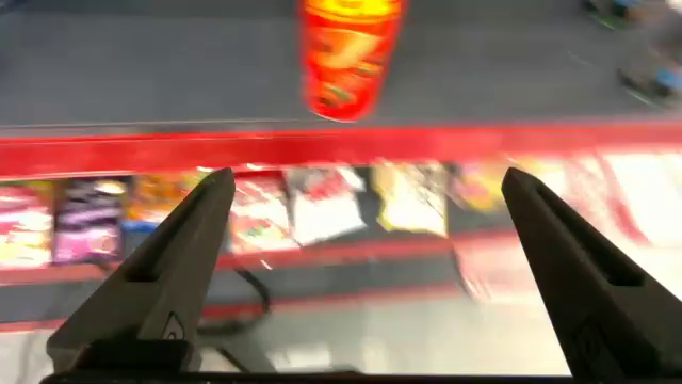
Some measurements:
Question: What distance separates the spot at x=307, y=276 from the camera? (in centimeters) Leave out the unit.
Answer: 102.0

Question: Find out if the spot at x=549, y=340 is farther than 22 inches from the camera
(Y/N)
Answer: Y

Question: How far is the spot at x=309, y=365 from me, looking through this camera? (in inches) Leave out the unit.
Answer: 39.8

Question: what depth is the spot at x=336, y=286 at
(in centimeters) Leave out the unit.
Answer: 102.5

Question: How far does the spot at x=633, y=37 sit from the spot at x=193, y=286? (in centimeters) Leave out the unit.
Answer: 55.2

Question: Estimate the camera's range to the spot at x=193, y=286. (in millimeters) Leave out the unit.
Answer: 91

